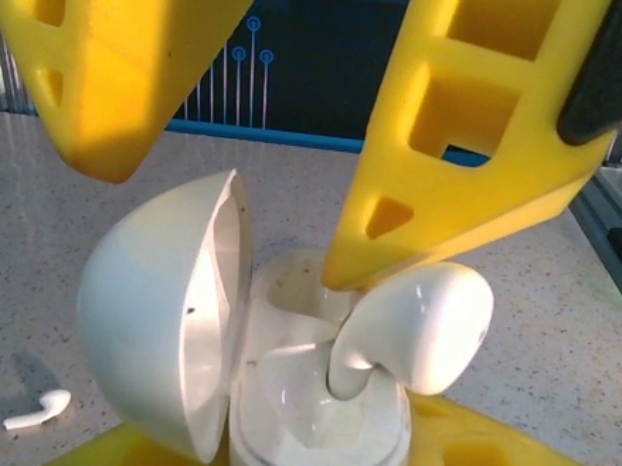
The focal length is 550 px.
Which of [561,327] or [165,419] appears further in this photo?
[561,327]

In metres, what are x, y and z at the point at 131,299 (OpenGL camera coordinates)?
(-0.020, -0.007, -0.062)

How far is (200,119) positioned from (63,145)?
2.278ft

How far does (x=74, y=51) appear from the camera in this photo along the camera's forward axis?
0.081 metres

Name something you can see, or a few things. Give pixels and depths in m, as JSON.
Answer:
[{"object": "charging case", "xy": [309, 444], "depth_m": 0.059}]

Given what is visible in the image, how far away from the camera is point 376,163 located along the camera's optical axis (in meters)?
0.065

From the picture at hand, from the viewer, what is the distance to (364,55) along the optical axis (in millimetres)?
684

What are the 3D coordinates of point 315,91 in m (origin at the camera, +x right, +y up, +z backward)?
(0.006, 0.185, -0.715)

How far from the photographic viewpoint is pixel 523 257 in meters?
0.467

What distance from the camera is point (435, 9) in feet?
0.191

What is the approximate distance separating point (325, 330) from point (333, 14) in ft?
2.163

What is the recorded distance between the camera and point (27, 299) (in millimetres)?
371

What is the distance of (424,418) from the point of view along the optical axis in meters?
0.076

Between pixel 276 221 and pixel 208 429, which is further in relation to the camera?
pixel 276 221

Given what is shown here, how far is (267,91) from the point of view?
725 millimetres

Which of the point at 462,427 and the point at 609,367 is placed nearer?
the point at 462,427

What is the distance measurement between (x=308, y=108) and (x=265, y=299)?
26.45 inches

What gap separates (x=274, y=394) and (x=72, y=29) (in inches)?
2.35
